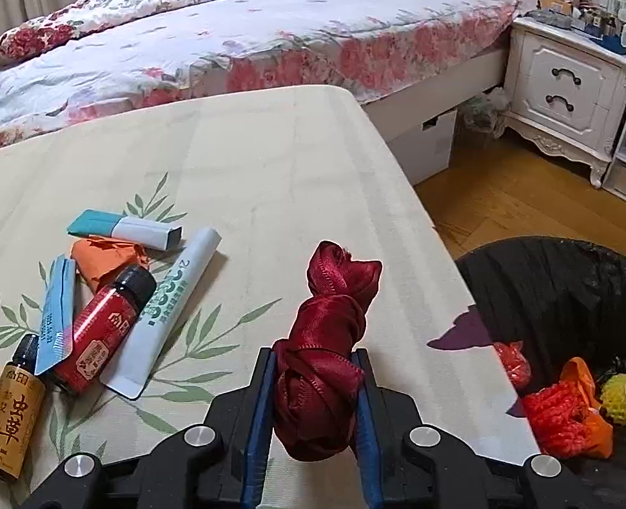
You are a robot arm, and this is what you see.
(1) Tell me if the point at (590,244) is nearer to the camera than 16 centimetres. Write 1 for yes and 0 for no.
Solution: 0
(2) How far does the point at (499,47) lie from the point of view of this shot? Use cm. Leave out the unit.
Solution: 124.5
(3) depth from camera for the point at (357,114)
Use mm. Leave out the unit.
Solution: 326
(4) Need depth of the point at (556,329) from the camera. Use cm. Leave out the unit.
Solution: 30.0
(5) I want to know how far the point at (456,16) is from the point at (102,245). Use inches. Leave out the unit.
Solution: 47.3
